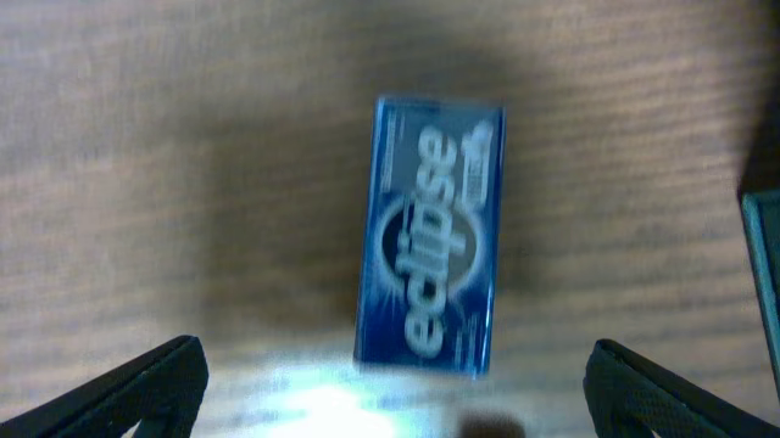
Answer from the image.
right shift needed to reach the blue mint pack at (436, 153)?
yes
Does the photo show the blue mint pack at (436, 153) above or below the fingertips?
above
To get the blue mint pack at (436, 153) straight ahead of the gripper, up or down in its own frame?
up
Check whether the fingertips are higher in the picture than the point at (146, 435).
yes
